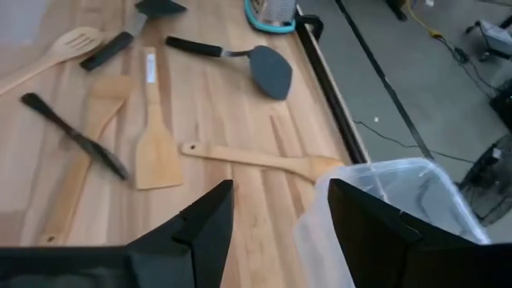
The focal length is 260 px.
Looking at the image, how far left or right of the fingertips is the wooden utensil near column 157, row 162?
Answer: That's 17.1 centimetres left.
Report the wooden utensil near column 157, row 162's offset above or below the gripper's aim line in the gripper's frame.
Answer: The gripper should go 11.2 centimetres down.
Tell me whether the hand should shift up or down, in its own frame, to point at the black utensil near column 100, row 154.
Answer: It's down.
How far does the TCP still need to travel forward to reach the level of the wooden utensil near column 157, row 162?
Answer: Roughly 26.7 centimetres.
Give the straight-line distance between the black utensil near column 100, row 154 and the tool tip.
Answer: Approximately 36.5 centimetres.
